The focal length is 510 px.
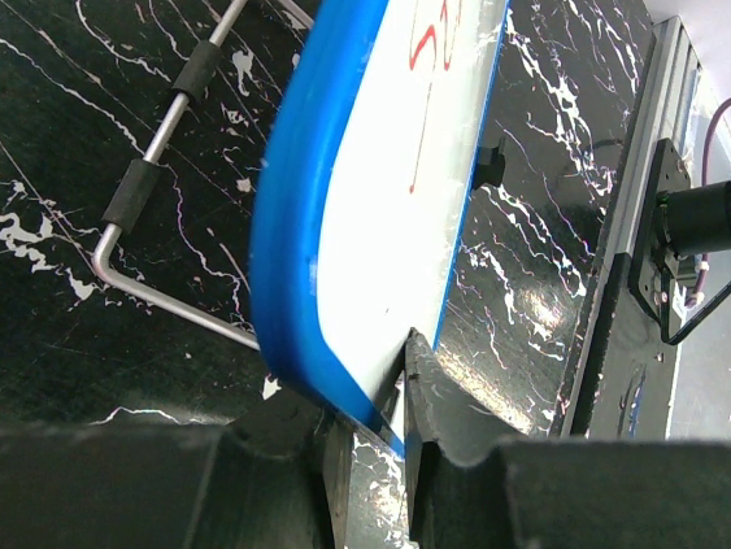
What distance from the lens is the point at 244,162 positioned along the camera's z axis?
0.727 ft

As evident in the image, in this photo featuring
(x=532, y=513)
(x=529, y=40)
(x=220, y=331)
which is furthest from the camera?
(x=529, y=40)

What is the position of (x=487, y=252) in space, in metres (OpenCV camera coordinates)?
(0.077, -0.014, 0.319)

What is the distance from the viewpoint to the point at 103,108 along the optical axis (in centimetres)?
18.9

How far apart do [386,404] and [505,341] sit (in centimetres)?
22.5

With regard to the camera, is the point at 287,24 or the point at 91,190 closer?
the point at 91,190

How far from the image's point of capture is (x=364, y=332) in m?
0.081

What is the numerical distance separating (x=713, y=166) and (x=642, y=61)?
20.2 centimetres

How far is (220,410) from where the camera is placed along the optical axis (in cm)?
20.0

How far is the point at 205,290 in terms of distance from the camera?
8.01 inches

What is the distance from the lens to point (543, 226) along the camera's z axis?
1.196 feet

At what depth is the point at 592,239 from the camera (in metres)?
0.409

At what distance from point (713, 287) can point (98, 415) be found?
0.637 meters

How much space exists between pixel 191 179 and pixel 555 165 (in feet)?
0.937

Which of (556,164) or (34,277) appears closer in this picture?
(34,277)

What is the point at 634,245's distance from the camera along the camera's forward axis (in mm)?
446

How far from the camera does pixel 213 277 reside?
0.676ft

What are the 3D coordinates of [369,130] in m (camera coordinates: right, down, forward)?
(0.000, -0.017, 0.061)

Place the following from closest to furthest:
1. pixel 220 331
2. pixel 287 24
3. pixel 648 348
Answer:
pixel 220 331, pixel 287 24, pixel 648 348

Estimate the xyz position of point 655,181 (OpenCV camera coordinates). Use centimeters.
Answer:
(28.0, -9.1, 47.8)

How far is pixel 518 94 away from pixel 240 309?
267 mm

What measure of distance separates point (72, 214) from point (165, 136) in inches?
1.77

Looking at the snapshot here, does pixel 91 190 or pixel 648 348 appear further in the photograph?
pixel 648 348
